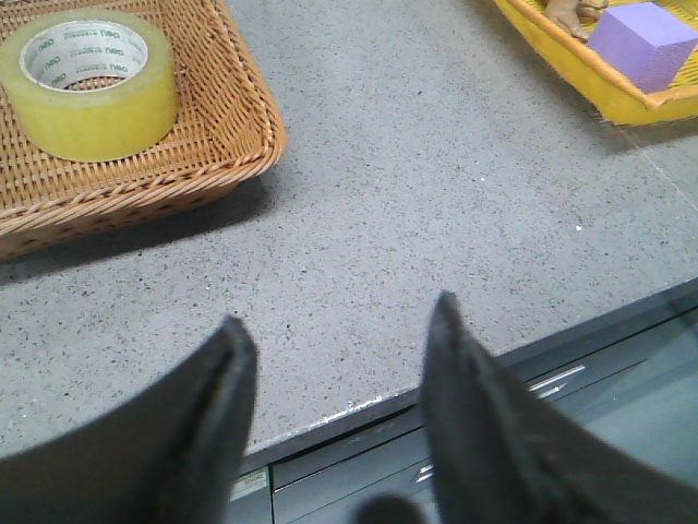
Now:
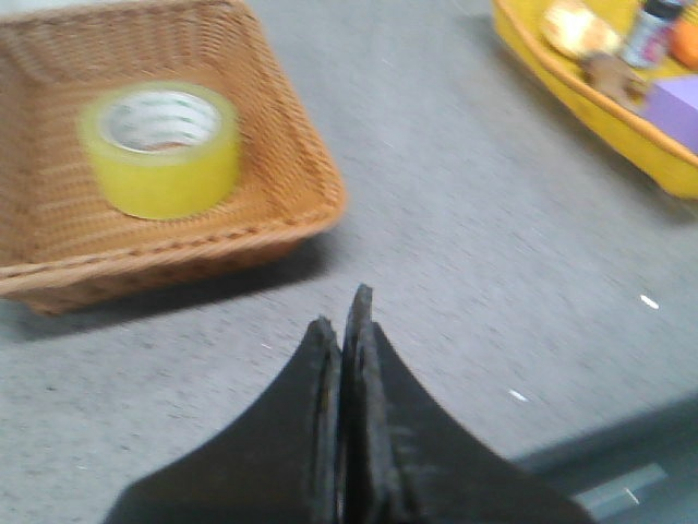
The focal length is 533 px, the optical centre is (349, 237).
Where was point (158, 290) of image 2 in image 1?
[96, 235]
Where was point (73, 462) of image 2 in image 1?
[18, 407]
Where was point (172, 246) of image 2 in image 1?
[102, 194]
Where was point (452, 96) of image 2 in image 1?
[401, 19]
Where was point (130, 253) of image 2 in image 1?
[57, 204]
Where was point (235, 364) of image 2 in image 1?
[176, 306]
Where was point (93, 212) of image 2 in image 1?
[21, 154]
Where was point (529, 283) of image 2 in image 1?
[468, 216]
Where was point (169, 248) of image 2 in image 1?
[99, 196]
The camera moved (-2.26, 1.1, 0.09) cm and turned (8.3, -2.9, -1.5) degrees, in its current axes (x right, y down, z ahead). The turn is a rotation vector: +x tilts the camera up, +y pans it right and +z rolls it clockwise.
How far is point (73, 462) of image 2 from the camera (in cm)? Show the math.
Match in image 1: (18, 407)
Lens distortion: small
With the camera's turn undone = (18, 407) rotated by (-8.3, 2.9, 1.5) degrees = (31, 481)
Disparity in x = 31 - 73 = -42 px
Pixels from centre = 31 - 349 = -318 px
Depth = (focal length * move right - pixels from centre * move ahead) / disparity = (533 * (-2.26) - (-318) * 0.09) / (-42) = (-1204.58 - (-28.62)) / (-42) = -1175.96 / (-42) = 28.0 cm
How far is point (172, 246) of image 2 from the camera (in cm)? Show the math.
Match in image 1: (102, 194)
Lens distortion: small
With the camera's turn undone = (102, 194) rotated by (-8.3, 2.9, 1.5) degrees = (135, 265)
Disparity in x = 135 - 172 = -37 px
Pixels from centre = 135 - 349 = -214 px
Depth = (focal length * move right - pixels from centre * move ahead) / disparity = (533 * (-2.26) - (-214) * 0.09) / (-37) = (-1204.58 - (-19.26)) / (-37) = -1185.32 / (-37) = 32.0 cm
